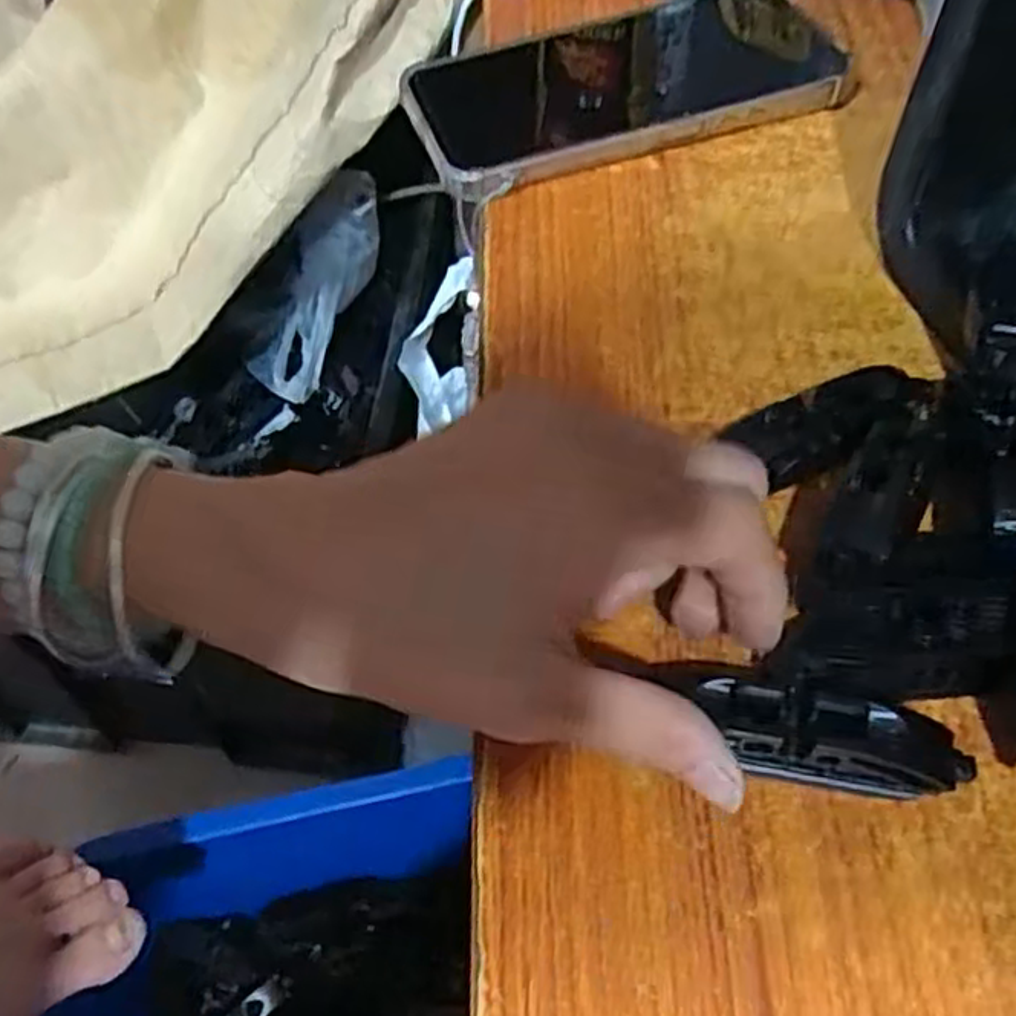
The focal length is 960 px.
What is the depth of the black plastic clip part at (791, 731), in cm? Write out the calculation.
Opposite edges: (654, 682), (974, 760)
Actual size ≈ 7.9 cm
Apparent size = √((974 − 654)² + (760 − 682)²) = 329 px
Depth = focal length × actual size ÷ apparent size = 960 × 7.9 ÷ 329 = 23.1 cm
